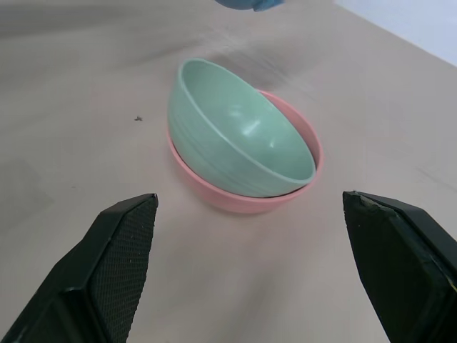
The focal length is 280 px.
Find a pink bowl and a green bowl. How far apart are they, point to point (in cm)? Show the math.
Pink bowl: pixel (229, 201), depth ≈ 20.4 cm
Green bowl: pixel (230, 121), depth ≈ 26.7 cm
Gap in the image plane ≈ 6.9 cm
Depth gap = 26.7 - 20.4 = 6.3 cm
Total distance = sqrt(gap in the image plane^2 + depth gap^2) = sqrt(6.9^2 + 6.3^2) = 9.3 cm
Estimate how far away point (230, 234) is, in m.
0.224
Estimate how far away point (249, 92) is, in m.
0.263
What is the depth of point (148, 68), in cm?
33.4
